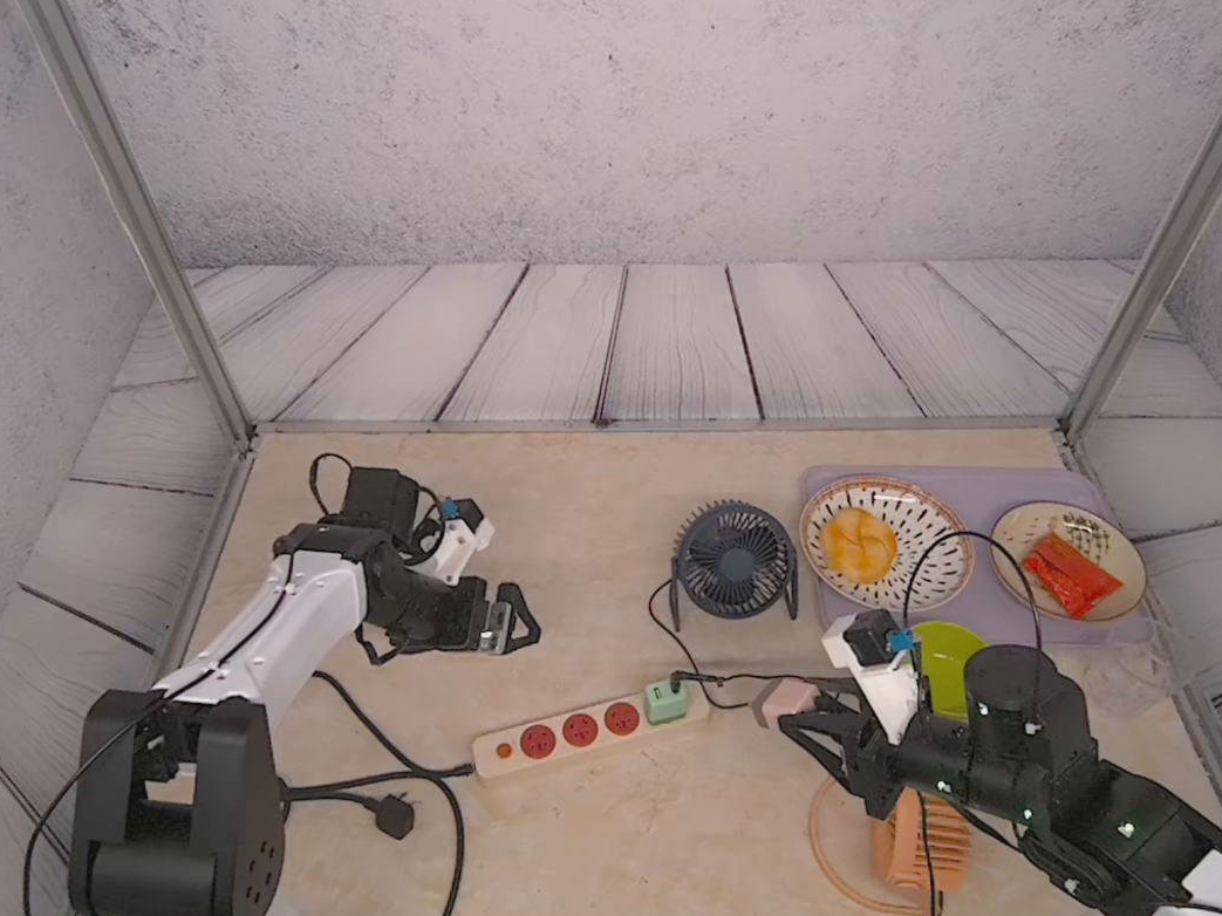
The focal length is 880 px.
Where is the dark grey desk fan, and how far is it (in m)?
(744, 535), 0.970 m
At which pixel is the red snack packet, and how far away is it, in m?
(1053, 566), 1.045 m
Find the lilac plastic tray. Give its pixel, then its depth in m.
(985, 496), 1.120 m
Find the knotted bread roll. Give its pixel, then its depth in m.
(859, 546), 1.049 m
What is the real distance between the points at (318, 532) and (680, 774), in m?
0.460
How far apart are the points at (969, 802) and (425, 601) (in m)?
0.458
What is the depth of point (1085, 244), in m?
1.059
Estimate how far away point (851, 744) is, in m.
0.650
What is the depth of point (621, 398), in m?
1.238
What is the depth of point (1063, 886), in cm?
54.8
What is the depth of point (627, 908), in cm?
82.9
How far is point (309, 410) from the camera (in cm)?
126.1
